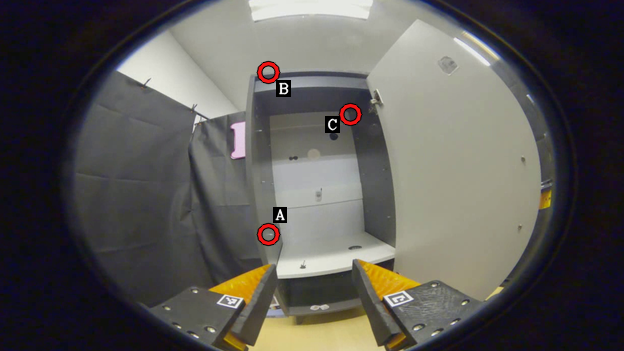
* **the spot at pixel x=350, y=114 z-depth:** 27.5 inches.
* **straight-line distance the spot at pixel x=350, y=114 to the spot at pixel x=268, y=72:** 17.3 inches.
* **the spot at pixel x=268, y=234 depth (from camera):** 16.2 inches.
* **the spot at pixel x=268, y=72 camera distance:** 15.7 inches.
